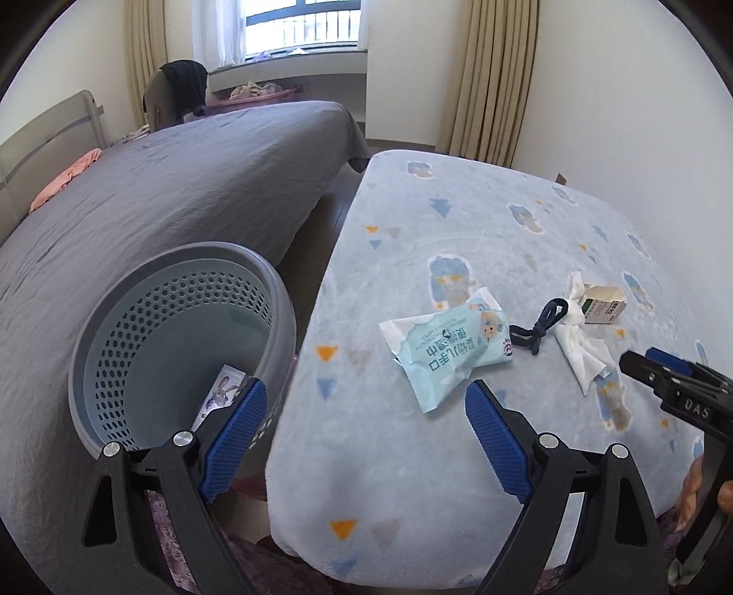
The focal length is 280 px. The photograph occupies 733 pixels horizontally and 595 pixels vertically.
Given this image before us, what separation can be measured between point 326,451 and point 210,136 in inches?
34.05

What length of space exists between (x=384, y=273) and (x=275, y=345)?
0.133 metres

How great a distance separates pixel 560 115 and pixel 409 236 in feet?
4.540

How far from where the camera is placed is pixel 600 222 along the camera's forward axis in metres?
0.423

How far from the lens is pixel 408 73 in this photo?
1.354 m

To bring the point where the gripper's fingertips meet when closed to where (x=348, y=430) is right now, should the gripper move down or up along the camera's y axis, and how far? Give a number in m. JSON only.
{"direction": "down", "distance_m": 0.050}

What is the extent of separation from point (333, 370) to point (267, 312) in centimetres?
12.8

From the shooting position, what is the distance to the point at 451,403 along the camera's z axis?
0.633 feet

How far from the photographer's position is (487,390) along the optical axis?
10.0 centimetres

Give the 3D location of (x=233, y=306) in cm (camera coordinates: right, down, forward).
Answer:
(-17.5, 0.0, 34.0)

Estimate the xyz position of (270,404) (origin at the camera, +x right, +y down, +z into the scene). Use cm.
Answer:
(-6.8, 6.9, 18.2)

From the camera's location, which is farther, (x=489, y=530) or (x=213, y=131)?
(x=213, y=131)

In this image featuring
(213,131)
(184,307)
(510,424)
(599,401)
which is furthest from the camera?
(213,131)

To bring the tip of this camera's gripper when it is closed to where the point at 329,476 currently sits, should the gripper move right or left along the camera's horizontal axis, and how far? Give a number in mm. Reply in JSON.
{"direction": "left", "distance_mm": 24}

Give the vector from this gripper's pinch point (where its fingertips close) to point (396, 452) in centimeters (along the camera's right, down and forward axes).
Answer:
(2.0, 6.3, 3.8)

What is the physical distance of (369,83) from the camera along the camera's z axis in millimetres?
1466

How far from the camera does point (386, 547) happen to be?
126 mm

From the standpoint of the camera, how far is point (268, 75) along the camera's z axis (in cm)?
157.2

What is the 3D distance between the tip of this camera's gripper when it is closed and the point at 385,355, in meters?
0.090

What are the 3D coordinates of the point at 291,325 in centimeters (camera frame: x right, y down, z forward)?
(-6.1, 1.5, 22.2)

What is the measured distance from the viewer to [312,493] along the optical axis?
148 mm

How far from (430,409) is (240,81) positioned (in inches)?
103.73

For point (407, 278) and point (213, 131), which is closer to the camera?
point (407, 278)

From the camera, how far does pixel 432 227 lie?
1.120 feet

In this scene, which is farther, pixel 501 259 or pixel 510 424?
pixel 501 259

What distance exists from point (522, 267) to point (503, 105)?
66.86 inches

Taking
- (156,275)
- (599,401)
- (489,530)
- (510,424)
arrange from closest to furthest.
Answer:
(510,424) → (489,530) → (599,401) → (156,275)
